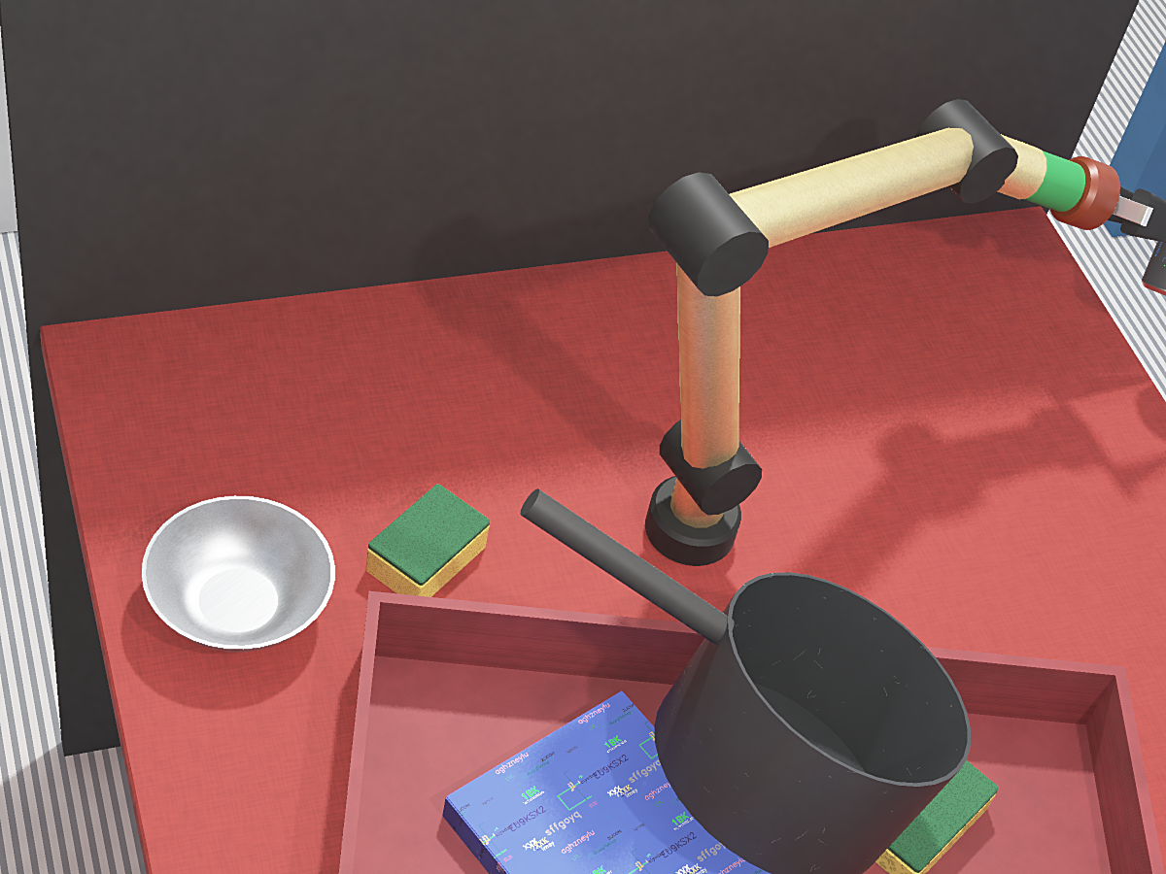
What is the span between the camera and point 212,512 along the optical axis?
64.43 inches

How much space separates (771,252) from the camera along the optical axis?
198.6 cm

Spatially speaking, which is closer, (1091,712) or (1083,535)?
(1091,712)

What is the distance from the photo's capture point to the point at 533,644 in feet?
5.22

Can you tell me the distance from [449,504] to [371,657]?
0.20 metres

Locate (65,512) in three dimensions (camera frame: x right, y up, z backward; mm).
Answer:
(-504, -73, -1986)

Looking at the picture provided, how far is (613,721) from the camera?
156.8 cm

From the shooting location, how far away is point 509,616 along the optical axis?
1.56m

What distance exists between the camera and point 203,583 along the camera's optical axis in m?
1.63

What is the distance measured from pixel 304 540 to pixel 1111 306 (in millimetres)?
1772

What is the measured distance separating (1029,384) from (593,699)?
57.5cm

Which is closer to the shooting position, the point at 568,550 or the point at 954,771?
the point at 954,771

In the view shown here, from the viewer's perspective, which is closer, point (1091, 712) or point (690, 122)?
point (1091, 712)

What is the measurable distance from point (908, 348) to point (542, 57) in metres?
0.46

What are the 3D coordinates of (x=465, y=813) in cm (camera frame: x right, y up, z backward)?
(-8.6, -27.6, -149.7)

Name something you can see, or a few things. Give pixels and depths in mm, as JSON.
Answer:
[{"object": "bowl", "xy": [238, 573], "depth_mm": 1639}, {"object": "pot", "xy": [816, 688], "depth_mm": 1576}]

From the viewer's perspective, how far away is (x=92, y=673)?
86.77 inches

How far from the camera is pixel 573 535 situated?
138.7 centimetres
